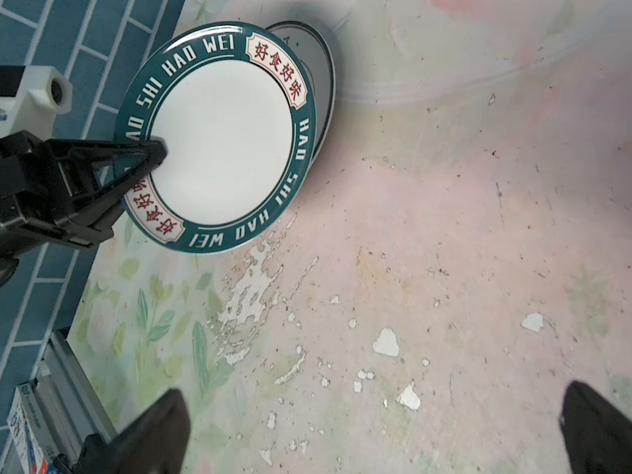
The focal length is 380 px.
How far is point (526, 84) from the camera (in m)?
0.250
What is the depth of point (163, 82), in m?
0.314
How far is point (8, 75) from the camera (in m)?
0.292
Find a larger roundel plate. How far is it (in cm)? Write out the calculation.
Location: (220, 92)
Opposite edges: (201, 27), (234, 247)
Size in the image = sqrt((234 - 201)^2 + (247 - 27)^2) = 222 px
Actual size: about 16.9 cm
Depth = focal length * actual size / size in the image = 380 * 16.9 / 222 = 28.9 cm
